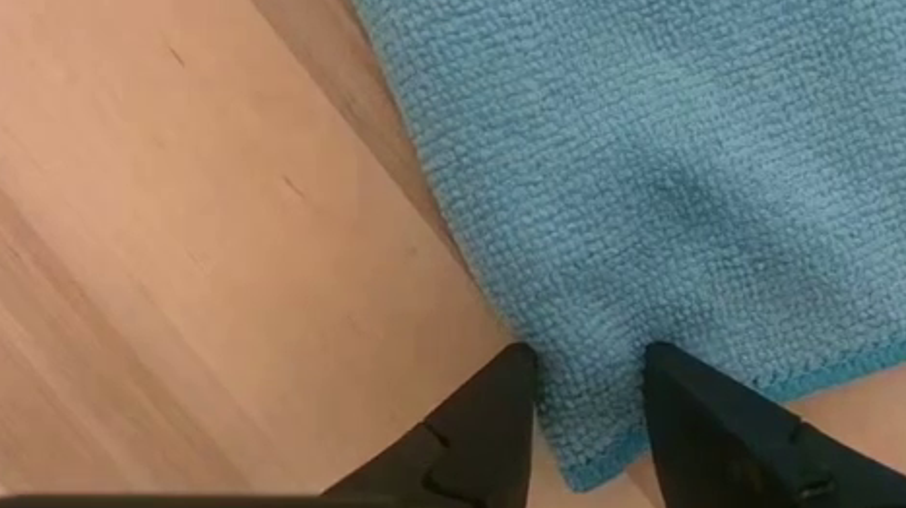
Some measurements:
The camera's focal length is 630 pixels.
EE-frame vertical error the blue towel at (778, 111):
up 1.6 inches
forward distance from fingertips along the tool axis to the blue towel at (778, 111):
0.4 inches
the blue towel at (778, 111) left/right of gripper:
right
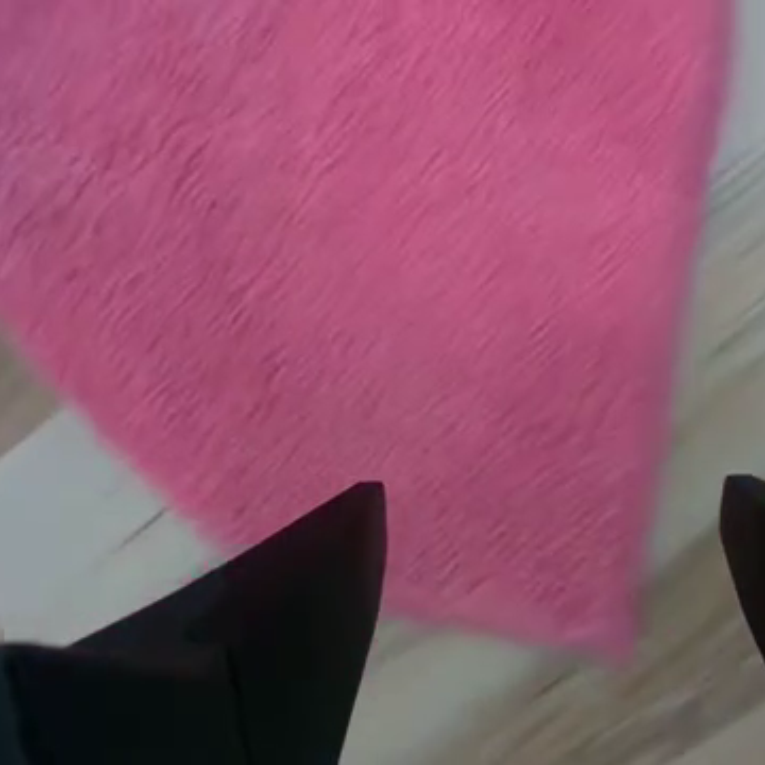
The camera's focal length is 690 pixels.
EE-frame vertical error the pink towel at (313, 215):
up 1.7 inches
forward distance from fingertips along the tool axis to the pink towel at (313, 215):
1.3 inches
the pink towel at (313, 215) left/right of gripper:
left
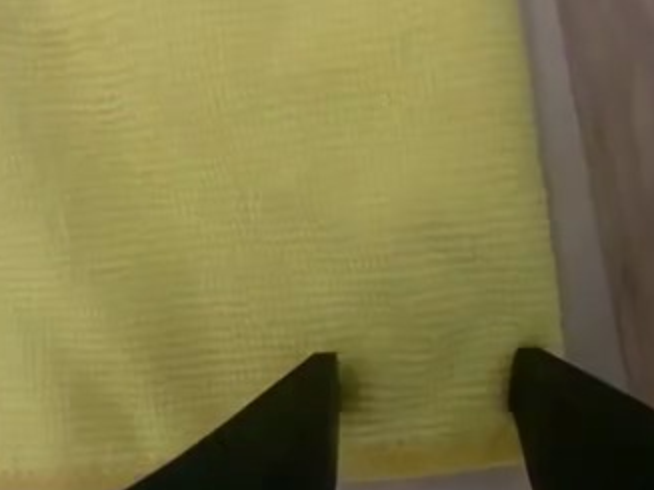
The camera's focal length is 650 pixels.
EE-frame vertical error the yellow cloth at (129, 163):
up 1.3 inches
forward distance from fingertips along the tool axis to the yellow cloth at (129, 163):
0.7 inches
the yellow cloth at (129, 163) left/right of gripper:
left
